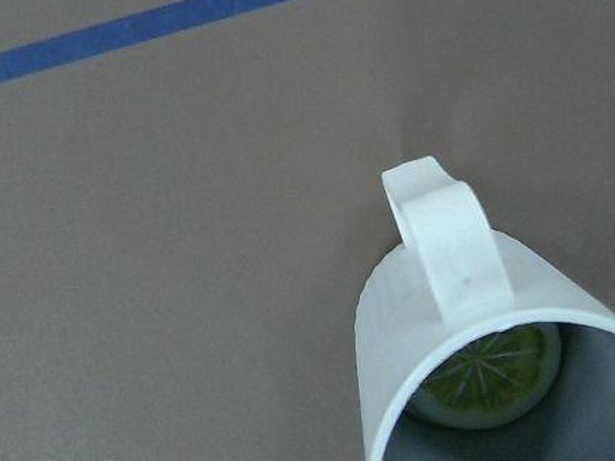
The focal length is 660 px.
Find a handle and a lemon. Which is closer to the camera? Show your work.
Handle: pixel (437, 212), depth ≈ 15.6 cm
Lemon: pixel (503, 372), depth ≈ 22.9 cm
Comparison: 15.6 < 22.9
Answer: handle
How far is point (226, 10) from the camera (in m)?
0.23
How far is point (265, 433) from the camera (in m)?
0.25
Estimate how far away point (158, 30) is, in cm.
23.0
